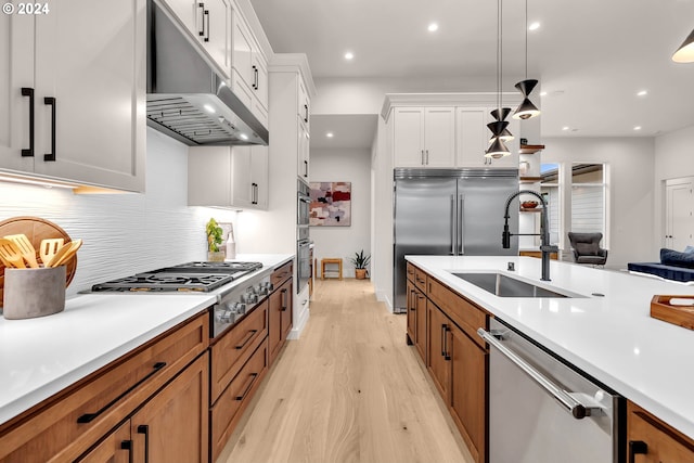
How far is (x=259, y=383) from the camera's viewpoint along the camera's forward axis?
225 centimetres

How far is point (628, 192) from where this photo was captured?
8625 mm

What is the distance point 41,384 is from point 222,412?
1104 mm

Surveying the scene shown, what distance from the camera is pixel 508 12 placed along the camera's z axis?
12.3ft

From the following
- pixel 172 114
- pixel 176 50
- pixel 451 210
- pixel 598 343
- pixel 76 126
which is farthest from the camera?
pixel 451 210

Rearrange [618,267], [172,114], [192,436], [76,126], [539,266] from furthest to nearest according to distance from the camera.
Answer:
[618,267] → [539,266] → [172,114] → [192,436] → [76,126]

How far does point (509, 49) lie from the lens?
4.52 metres

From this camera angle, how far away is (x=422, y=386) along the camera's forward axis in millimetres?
2449

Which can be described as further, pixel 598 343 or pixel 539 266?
pixel 539 266

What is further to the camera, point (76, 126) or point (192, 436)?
point (192, 436)

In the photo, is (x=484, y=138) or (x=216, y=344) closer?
(x=216, y=344)

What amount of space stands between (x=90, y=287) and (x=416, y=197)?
3.71m

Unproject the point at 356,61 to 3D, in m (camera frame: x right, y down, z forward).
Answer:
(0.13, -2.40, 4.83)

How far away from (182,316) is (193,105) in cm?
111

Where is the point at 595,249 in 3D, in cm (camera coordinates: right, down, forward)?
(549, 41, 756)

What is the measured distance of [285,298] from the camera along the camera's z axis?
3082 millimetres

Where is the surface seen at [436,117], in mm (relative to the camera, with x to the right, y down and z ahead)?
(1191, -1516, 4562)

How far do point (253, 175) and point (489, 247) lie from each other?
317 cm

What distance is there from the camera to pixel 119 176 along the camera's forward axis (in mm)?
1211

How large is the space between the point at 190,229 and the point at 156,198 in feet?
1.57

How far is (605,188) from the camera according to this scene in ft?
28.3

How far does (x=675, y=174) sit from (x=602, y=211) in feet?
5.41

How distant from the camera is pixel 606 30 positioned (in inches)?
161
